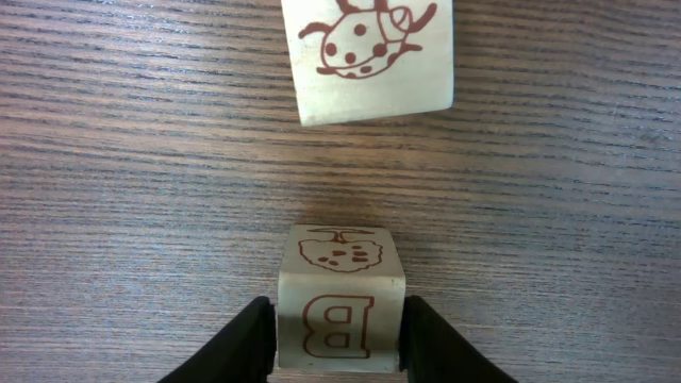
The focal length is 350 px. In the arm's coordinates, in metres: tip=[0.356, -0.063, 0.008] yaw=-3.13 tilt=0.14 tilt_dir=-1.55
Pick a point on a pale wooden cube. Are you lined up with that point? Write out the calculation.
Pale wooden cube: at (341, 264)
Where the gripper would land: (337, 314)
Gap right in the picture: about 0.000 m
Gap up in the picture: about 0.018 m
Picture right, in the arm's axes = (cos(yaw), sin(yaw)) = (cos(-3.13), sin(-3.13)) = (-1.000, -0.012)
Picture up, in the arm's axes = (-sin(yaw), cos(yaw)) = (0.012, -1.000)
Move = gap right * picture right + gap up * picture up = 0.000 * (-1.000, -0.012) + 0.018 * (0.012, -1.000) = (0.000, -0.018) m
Target = tip + move = (0.356, -0.063) + (0.000, -0.018) = (0.356, -0.081) m
Length of the move = sqrt(0.000^2 + (-0.018)^2) = 0.018 m
Lined up (within 0.02 m)? 0.018 < 0.02, so yes
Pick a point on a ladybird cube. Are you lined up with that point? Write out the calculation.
Ladybird cube: at (367, 59)
Where the gripper would land: (337, 314)
Gap right in the picture: about 0.005 m
Gap up in the picture: about 0.065 m
Picture right, in the arm's axes = (cos(yaw), sin(yaw)) = (cos(-3.13), sin(-3.13)) = (-1.000, -0.012)
Picture up, in the arm's axes = (-sin(yaw), cos(yaw)) = (0.012, -1.000)
Move = gap right * picture right + gap up * picture up = 0.005 * (-1.000, -0.012) + 0.065 * (0.012, -1.000) = (-0.004, -0.065) m
Target = tip + move = (0.356, -0.063) + (-0.004, -0.065) = (0.352, -0.128) m
Length of the move = sqrt((-0.004)^2 + (-0.065)^2) = 0.065 m
Lined up (within 0.02 m)? 0.065 >= 0.02, so no
